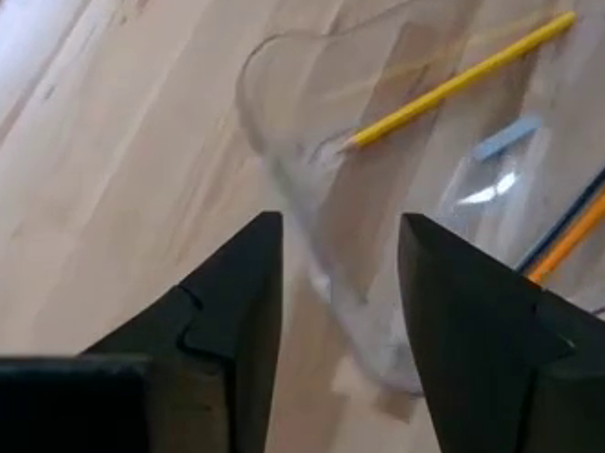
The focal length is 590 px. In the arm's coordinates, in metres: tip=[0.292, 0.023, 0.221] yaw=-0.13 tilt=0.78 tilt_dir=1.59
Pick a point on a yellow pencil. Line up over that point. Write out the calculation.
Yellow pencil: at (371, 134)
Where the gripper would land: (381, 349)
Gap right in the image ≈ 0.003 m
Gap up in the image ≈ 0.125 m
Image right, in the arm's axes = (cos(yaw), sin(yaw)) = (cos(-0.13), sin(-0.13)) = (0.992, -0.130)
Image up, in the arm's axes = (-sin(yaw), cos(yaw)) = (0.130, 0.992)
Move = gap right · image right + gap up · image up = 0.003 · (0.992, -0.130) + 0.125 · (0.130, 0.992) = (0.019, 0.124) m
New position = tip + move = (0.292, 0.023) + (0.019, 0.124) = (0.311, 0.147) m
Distance to move = √(0.019² + 0.124²) = 0.125 m
Already lined up (within 0.02 m)? 0.125 ≥ 0.02, so no
